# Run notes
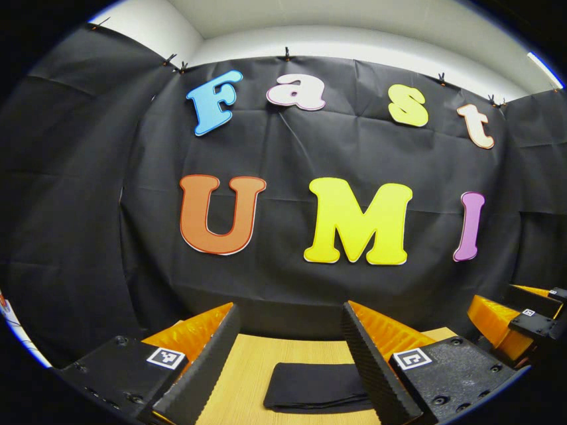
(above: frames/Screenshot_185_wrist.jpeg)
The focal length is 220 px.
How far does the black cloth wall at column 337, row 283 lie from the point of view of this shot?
around 60.7 cm

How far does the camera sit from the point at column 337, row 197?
around 63.1 cm

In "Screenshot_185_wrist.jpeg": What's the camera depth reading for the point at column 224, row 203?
around 67.9 cm

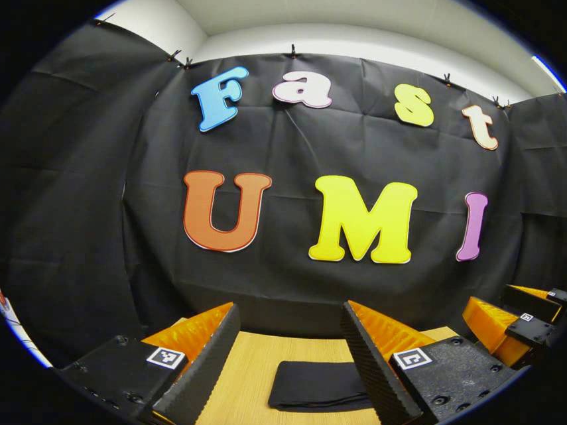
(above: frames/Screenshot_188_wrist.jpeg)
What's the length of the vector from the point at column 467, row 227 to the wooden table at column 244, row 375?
around 90.7 cm

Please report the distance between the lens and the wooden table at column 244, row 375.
around 38.4 cm

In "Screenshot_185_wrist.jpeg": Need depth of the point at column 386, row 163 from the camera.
around 62.7 cm

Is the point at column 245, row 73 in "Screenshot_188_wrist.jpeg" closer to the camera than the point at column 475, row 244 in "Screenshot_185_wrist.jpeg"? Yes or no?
no

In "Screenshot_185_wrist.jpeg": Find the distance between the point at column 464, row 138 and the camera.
around 60.3 cm

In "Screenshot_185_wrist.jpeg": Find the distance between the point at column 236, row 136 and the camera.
around 70.1 cm

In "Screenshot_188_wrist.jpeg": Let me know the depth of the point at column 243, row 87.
around 70.5 cm

